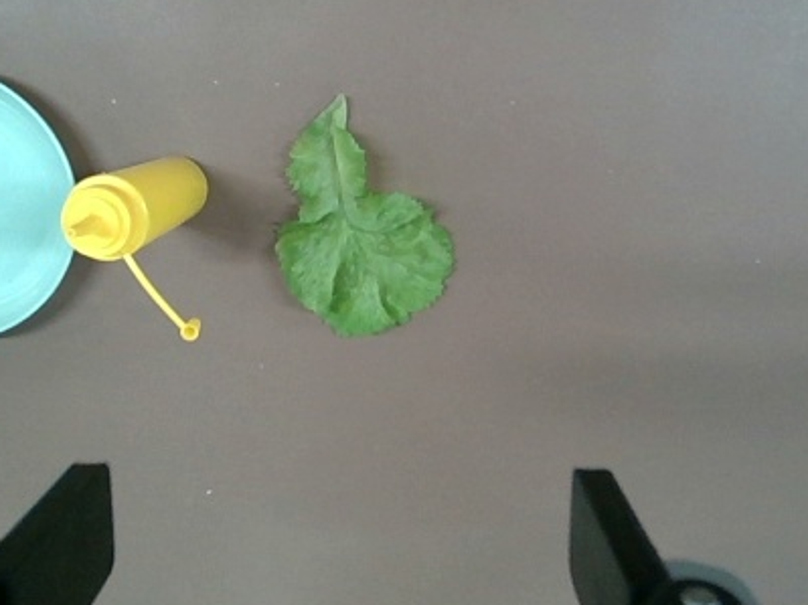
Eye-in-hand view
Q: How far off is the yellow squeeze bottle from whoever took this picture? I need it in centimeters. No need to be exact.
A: ~42 centimeters
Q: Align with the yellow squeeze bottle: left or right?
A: Left
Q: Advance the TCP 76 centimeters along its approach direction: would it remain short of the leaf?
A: No
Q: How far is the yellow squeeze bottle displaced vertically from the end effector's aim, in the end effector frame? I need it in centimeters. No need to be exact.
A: Up 3 centimeters
